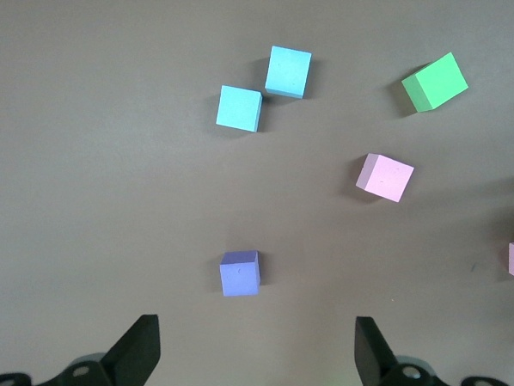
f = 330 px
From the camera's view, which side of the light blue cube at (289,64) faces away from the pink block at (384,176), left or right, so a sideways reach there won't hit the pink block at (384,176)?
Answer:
Left
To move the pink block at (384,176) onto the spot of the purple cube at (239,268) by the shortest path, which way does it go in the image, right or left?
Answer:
Left
